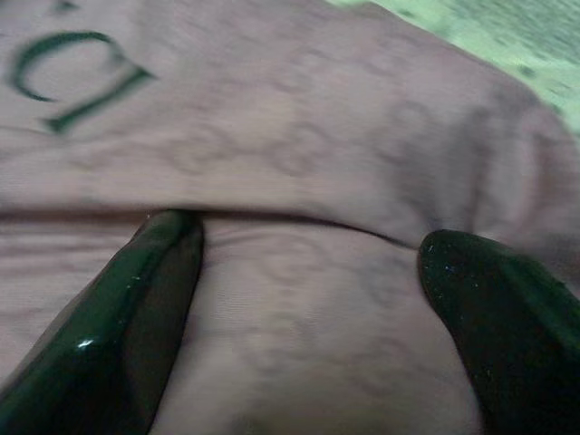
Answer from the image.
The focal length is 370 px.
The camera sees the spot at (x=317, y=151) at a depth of 9.3 centimetres.
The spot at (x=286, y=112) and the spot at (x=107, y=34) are 7.7 centimetres apart.
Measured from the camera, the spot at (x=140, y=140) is 9.9 centimetres away.
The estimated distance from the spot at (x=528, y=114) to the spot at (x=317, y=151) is 6.4 centimetres.
